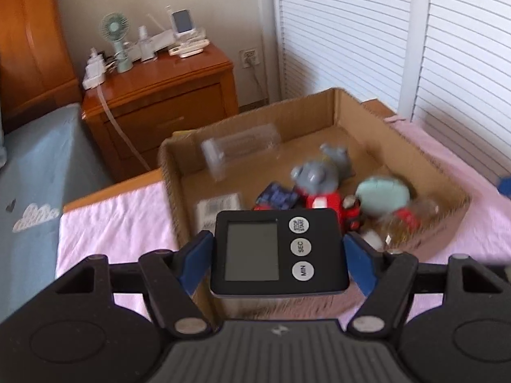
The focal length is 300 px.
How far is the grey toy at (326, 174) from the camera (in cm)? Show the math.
True size ≈ 3.7 cm
Edges: (314, 160), (337, 188)
Apparent size = √((337 - 314)² + (188 - 160)²) = 36 px
Depth = focal length × true size / apparent size = 300 × 3.7 / 36 = 30.8 cm
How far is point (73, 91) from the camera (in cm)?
81.2
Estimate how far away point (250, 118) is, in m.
0.378
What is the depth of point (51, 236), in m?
0.435
